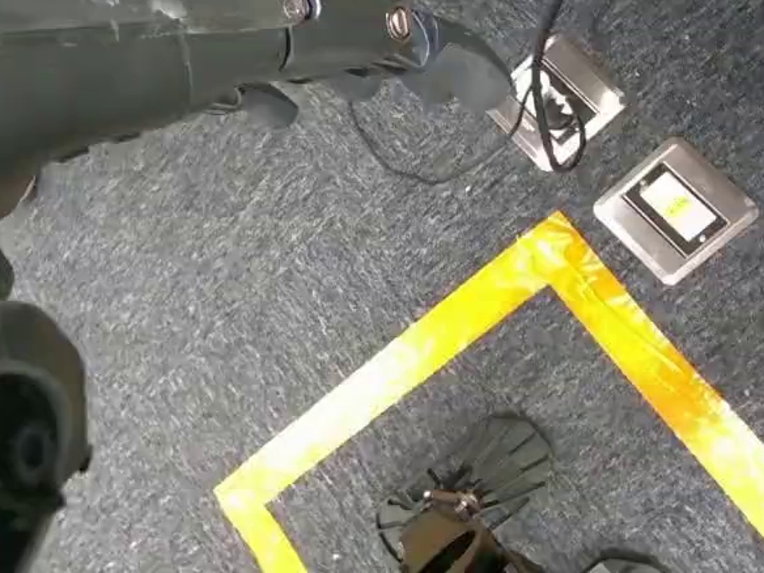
How much is the width of the metal floor socket seen at <673, 209> (centimetres)? Tell me briefly.
Around 11.4 cm, I'd say.
What's the depth of the metal floor socket seen at <673, 209> in this frame (centimetres)? Answer in a sentence.
It's about 58.3 cm away.
